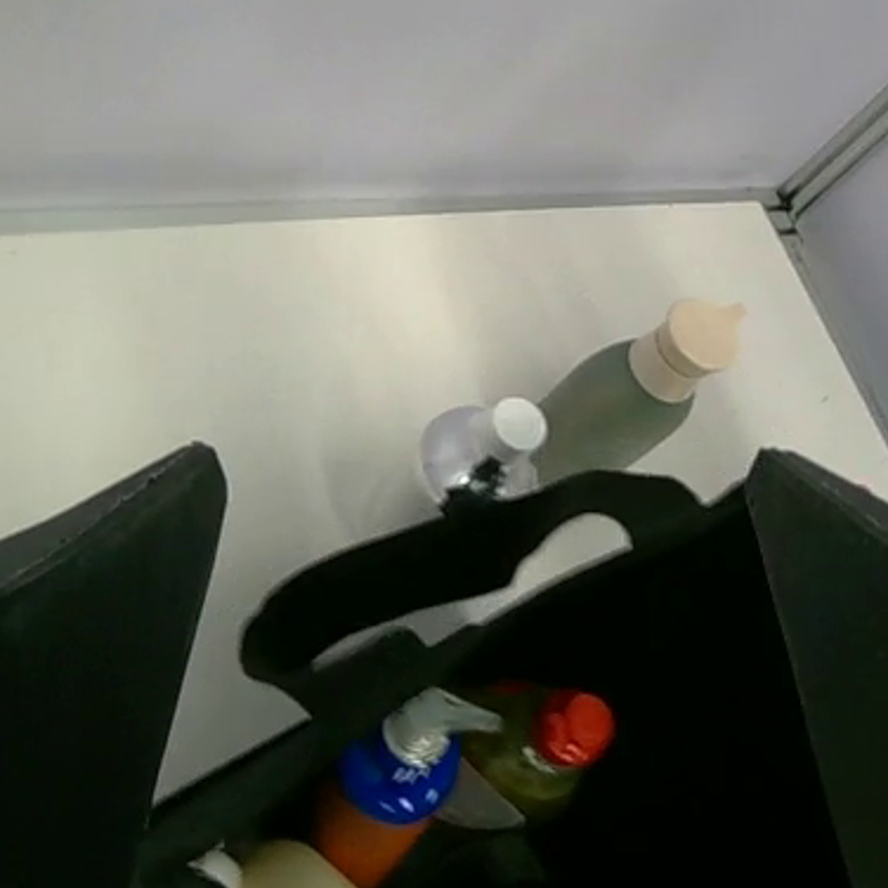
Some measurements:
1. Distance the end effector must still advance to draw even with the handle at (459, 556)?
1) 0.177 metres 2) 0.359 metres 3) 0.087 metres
3)
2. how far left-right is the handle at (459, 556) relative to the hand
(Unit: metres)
Left: 0.015 metres.
